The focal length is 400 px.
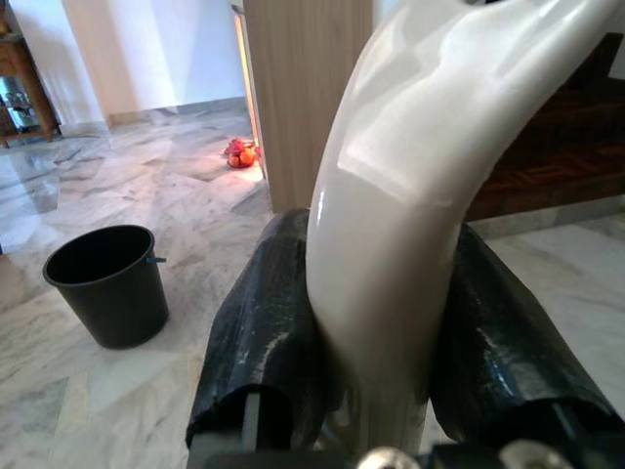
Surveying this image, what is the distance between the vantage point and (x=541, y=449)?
86mm

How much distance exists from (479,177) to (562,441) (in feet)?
0.190

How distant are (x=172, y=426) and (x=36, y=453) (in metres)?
0.303

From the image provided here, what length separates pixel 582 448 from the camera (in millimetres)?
84

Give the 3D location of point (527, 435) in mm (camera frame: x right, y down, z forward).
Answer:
(47, 45, 85)

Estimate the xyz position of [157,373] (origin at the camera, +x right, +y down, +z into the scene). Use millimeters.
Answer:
(-400, 377, 1023)

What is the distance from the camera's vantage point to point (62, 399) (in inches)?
39.13

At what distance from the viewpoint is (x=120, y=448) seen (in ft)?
2.876

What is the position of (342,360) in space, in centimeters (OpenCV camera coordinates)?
(0.5, 2.1, 6.4)

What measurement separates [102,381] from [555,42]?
119.5 centimetres

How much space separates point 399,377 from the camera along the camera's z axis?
6.6 centimetres

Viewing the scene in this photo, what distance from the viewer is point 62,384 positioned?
102.9cm

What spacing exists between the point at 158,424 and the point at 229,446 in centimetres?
98.4

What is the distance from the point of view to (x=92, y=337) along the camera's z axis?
3.805 ft

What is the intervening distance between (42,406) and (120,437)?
0.828 ft

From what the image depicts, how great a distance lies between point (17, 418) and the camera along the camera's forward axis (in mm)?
966

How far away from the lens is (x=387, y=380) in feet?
0.216
